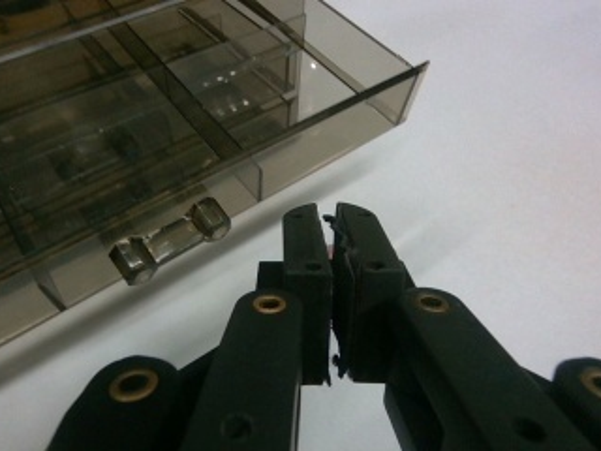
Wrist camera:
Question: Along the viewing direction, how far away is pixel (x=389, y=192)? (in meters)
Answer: about 0.246 m

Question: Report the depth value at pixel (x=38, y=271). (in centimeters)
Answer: about 10.2 cm

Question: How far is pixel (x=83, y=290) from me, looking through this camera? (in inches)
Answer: about 4.6 in

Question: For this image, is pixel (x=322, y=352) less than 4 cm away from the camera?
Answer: no

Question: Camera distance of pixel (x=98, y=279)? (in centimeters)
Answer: about 11.7 cm

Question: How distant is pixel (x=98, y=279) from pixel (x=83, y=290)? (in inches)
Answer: about 0.2 in

